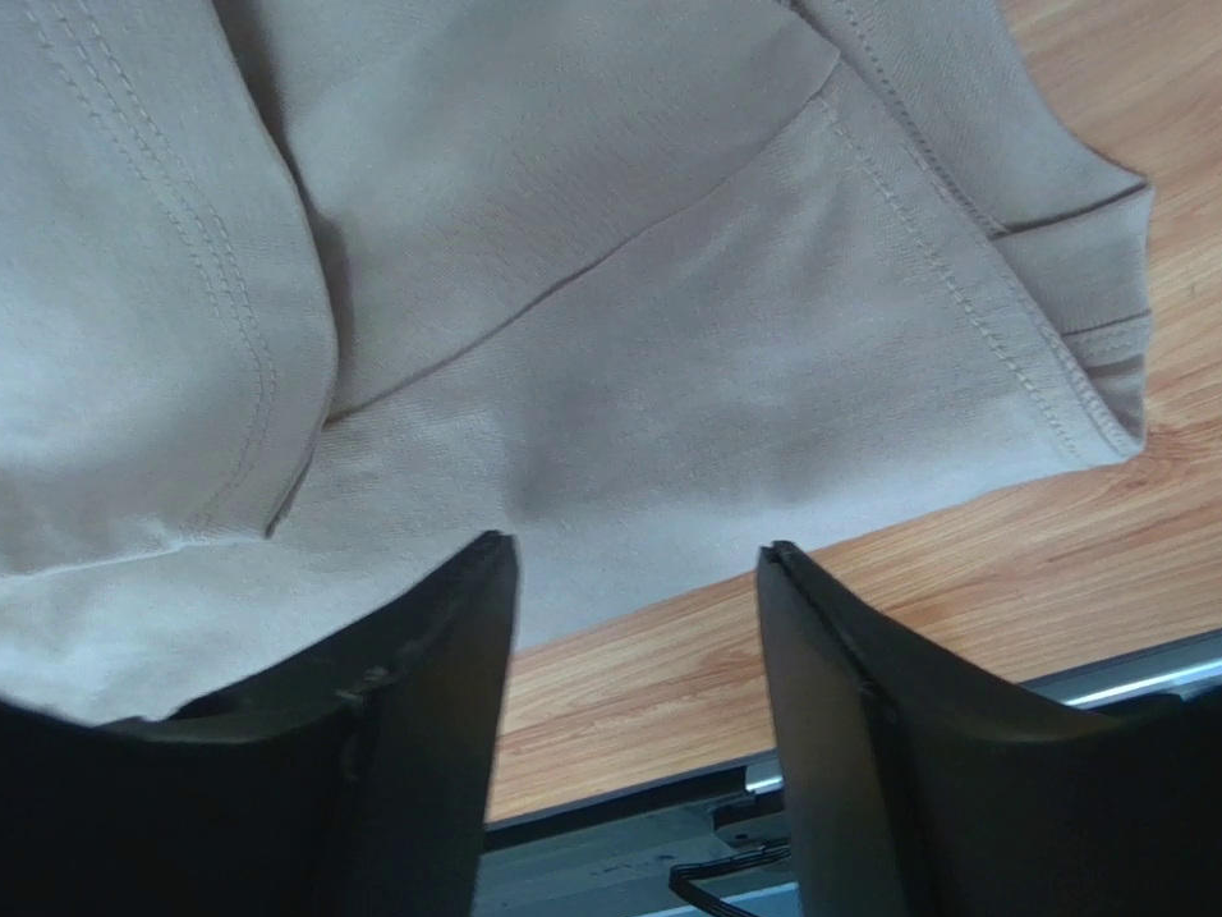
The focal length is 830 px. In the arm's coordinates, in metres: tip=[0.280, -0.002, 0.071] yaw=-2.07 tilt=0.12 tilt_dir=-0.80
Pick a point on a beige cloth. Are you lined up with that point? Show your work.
Beige cloth: pixel (667, 266)
Going straight down, the gripper lands at: (627, 391)
Error right in the image ≈ 0.009 m
Error up in the image ≈ 0.029 m
Image right, in the arm's axes = (cos(yaw), sin(yaw)) = (cos(-2.07), sin(-2.07)) = (-0.479, -0.878)
Image up, in the arm's axes = (-sin(yaw), cos(yaw)) = (0.878, -0.479)
Move = error right × image right + error up × image up = 0.009 × (-0.479, -0.878) + 0.029 × (0.878, -0.479) = (0.021, -0.022) m
Goal = tip + move = (0.280, -0.002) + (0.021, -0.022) = (0.301, -0.024) m
Length of the move = √(0.021² + (-0.022)²) = 0.030 m
Lined up (within 0.02 m)? 0.030 ≥ 0.02, so no
